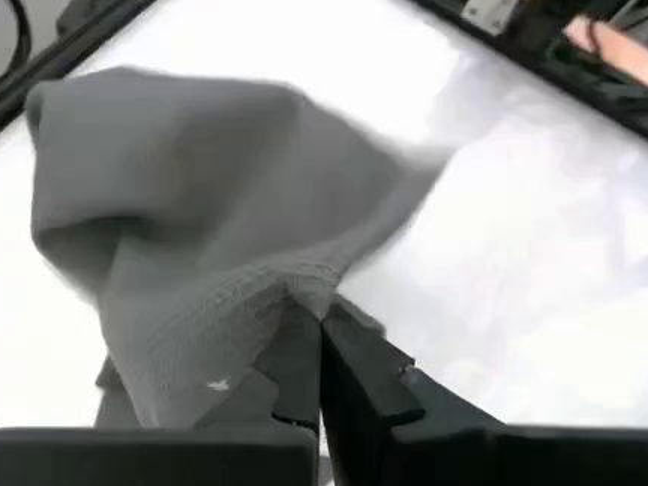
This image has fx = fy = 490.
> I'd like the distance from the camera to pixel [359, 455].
7.3 cm
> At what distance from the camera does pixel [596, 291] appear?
49.6 cm
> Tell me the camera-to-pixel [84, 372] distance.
32.2 cm
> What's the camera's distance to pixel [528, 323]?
45.5 cm
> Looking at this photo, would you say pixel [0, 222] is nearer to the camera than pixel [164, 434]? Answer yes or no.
No
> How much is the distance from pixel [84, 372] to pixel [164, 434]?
33.6 cm
